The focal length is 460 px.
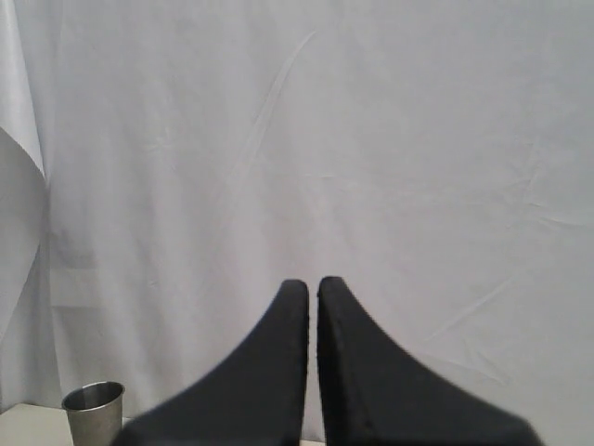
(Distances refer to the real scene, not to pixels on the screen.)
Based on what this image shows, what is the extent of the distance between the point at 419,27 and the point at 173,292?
601 millimetres

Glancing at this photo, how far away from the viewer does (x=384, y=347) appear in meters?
0.081

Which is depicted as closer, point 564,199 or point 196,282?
point 564,199

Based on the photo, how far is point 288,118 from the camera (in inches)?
29.47

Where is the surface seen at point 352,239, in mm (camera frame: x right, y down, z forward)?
(91, 56, 737)

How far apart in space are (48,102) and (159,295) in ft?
1.353

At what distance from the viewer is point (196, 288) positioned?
81.5cm

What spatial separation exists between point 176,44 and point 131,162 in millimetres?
221

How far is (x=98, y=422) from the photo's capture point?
2.236 feet

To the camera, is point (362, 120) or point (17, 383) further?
point (17, 383)

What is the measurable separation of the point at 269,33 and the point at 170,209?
0.345 metres

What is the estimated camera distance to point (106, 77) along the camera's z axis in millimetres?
822

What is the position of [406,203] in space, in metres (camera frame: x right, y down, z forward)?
(0.172, 0.000, 0.714)

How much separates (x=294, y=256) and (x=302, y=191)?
0.109 meters

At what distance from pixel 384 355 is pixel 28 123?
93.2 cm

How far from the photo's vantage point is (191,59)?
77.9cm

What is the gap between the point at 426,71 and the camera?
691 millimetres

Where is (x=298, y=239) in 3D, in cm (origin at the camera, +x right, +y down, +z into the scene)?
(0.4, 5.8, 75.9)

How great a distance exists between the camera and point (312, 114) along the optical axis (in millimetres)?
739

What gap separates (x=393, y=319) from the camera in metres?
0.727
